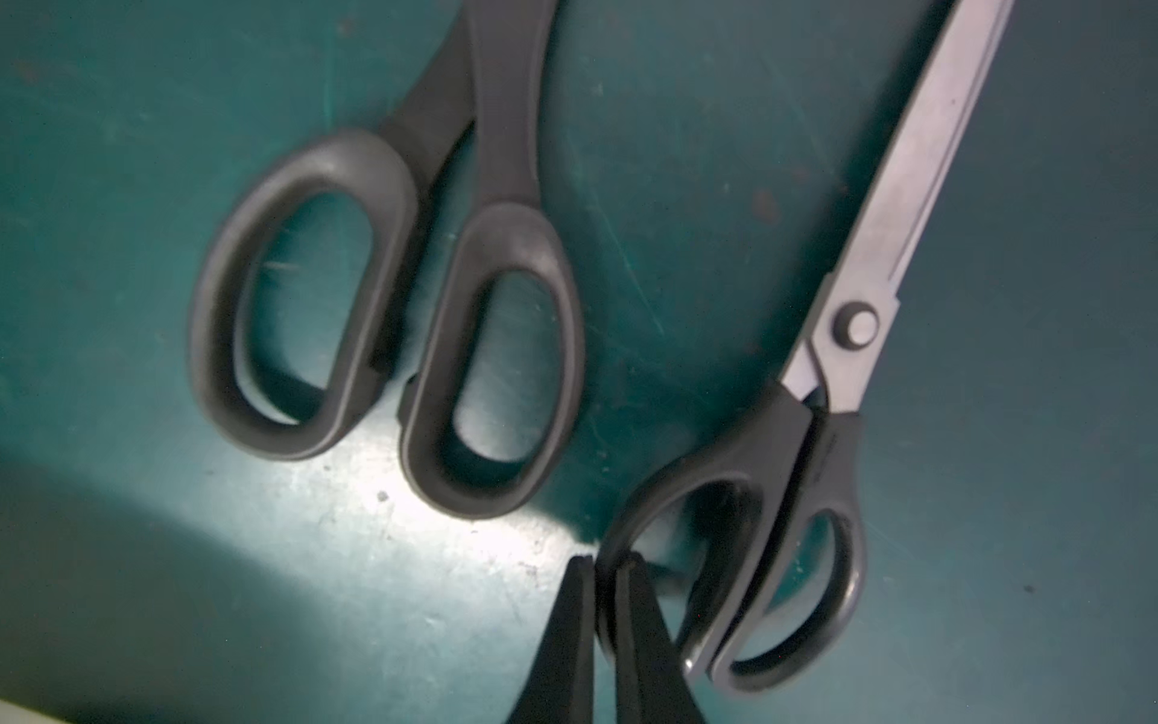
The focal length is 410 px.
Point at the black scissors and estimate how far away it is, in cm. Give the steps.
Location: (480, 81)
Opposite edges: (198, 281), (564, 251)
Size in pixels = √((564 - 198)² + (281 - 251)²) = 367 px
Real size ≈ 7.0 cm
Depth = focal length · real size / size in pixels = 410 · 7.0 / 367 = 7.8 cm
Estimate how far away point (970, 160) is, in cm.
8.8
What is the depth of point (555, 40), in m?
0.079
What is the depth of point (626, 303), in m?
0.092
